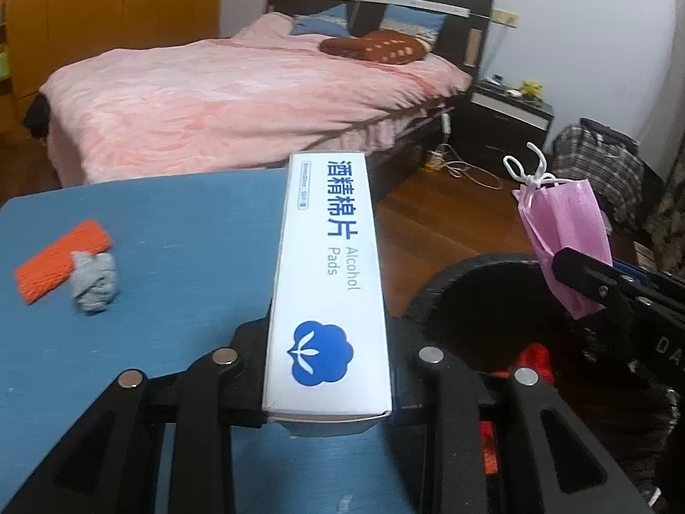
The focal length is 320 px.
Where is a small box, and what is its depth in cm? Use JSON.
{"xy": [327, 364], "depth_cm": 7.3}
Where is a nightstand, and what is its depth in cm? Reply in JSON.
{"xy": [493, 124], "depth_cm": 155.6}
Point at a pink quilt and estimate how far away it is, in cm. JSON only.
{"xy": [252, 98], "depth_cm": 74.2}
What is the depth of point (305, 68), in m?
1.09
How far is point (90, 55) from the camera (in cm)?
202.2
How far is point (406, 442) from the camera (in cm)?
16.4
